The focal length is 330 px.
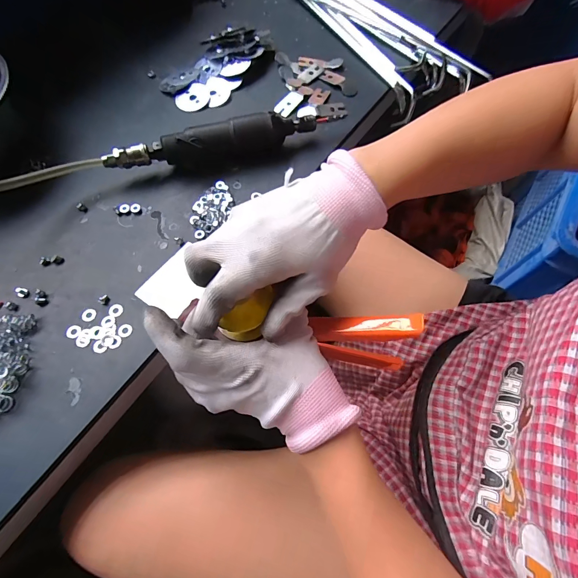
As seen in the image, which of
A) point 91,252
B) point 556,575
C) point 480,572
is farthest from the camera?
point 91,252

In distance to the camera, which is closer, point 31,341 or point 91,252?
point 31,341

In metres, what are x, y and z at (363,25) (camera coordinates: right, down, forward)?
(0.118, -0.417, 0.525)

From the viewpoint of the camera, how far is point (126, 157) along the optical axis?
1.186ft

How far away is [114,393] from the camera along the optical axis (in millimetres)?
285

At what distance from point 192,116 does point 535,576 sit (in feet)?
1.734

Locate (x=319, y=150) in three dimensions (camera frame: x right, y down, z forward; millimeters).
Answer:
(39, -174, 417)

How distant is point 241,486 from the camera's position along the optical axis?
31.7 centimetres

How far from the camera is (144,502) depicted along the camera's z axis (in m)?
0.293

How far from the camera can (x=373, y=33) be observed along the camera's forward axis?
0.517 meters

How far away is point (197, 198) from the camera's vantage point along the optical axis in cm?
37.0

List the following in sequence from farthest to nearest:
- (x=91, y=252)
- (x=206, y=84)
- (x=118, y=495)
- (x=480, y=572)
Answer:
(x=206, y=84), (x=91, y=252), (x=118, y=495), (x=480, y=572)

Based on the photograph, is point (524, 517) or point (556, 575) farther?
point (524, 517)

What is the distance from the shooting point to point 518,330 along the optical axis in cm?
31.2

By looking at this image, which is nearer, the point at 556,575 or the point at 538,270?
the point at 556,575

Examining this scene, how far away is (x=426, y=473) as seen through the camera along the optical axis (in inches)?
11.39

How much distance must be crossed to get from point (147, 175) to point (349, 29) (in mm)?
388

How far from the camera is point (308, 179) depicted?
0.244 metres

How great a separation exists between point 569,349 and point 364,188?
0.505 feet

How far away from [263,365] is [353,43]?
0.510m

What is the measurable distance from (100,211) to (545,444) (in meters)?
0.430

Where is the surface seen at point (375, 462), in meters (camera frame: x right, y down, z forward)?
(0.090, 0.181, 0.346)

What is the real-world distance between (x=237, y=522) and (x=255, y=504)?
0.065ft
